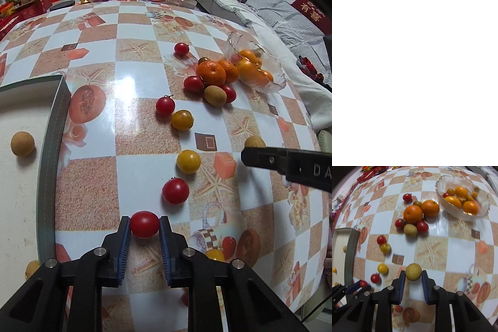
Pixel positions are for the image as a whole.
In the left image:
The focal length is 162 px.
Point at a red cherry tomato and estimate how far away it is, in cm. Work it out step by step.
Location: (144, 227)
Edges: (143, 210), (146, 239)
Span in pixels = sqrt((146 - 143)**2 + (239 - 210)**2) = 29 px
True span ~ 2.1 cm
Distance = focal length * true span / span in pixels = 162 * 2.1 / 29 = 11.7 cm
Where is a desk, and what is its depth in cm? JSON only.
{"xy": [138, 78], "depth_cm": 16.3}
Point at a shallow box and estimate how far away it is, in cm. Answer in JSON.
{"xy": [49, 147], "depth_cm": 11.4}
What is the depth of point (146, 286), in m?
0.126
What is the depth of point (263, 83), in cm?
15.5
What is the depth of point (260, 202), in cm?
15.6
